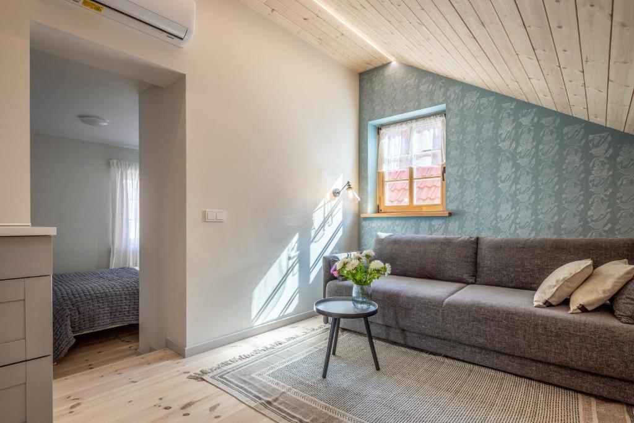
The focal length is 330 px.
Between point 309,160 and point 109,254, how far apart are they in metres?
4.12

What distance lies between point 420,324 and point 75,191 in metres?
5.41

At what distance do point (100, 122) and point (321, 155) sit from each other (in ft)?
9.84

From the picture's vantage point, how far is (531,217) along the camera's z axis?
2938 mm

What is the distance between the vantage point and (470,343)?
2172mm

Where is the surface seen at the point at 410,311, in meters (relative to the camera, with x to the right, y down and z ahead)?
(0.70, 0.75, 2.44)

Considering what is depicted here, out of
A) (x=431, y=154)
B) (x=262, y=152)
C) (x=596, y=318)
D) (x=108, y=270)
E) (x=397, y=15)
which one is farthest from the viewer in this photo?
(x=108, y=270)

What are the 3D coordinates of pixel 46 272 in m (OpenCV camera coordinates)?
(-0.91, 0.21, 1.09)

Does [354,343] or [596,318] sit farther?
[354,343]

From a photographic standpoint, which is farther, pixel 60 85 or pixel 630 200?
pixel 60 85

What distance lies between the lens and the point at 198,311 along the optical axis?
2.46 meters

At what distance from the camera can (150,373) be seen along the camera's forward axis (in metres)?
2.15

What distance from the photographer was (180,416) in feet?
5.51

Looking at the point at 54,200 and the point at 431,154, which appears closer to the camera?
the point at 431,154

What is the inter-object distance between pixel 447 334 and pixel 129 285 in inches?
131

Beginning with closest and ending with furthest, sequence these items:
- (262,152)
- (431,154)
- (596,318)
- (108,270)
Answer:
1. (596,318)
2. (262,152)
3. (431,154)
4. (108,270)

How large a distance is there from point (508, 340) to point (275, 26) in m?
3.17

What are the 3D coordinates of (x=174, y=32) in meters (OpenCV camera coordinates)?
(-0.95, -1.19, 2.17)

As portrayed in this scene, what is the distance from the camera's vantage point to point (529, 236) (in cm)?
294

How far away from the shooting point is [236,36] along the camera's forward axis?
274 centimetres

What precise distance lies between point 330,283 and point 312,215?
0.80m

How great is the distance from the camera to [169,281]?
2.56m

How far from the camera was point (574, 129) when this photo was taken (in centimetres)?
272
